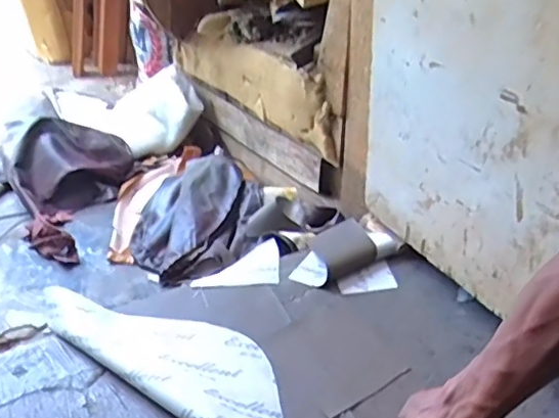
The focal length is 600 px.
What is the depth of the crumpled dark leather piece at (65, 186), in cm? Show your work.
Endpoints: (112, 134), (40, 255)
Physical span ≈ 32.1 cm
Span in the image = √((112 − 40)² + (255 − 134)²) = 141 px
Depth = focal length × physical span ÷ span in the image = 600 × 32.1 ÷ 141 = 136.6 cm
